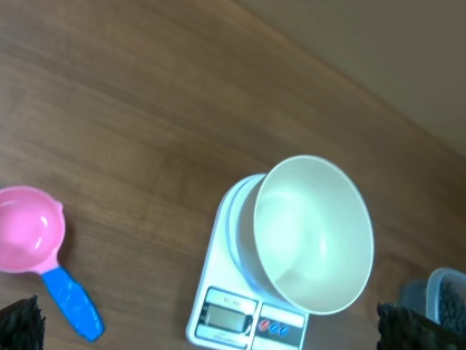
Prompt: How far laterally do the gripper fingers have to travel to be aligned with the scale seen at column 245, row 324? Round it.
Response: Something like 3 centimetres right.

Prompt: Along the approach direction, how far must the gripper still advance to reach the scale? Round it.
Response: 23 centimetres in the pointing direction.

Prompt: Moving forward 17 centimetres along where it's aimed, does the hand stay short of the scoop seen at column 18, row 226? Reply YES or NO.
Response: YES

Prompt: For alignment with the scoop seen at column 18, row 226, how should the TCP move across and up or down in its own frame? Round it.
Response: Shift 19 centimetres left and 10 centimetres down.

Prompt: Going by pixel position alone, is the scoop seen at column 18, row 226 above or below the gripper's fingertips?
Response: The scoop seen at column 18, row 226 appears above the gripper's fingertips in the image.

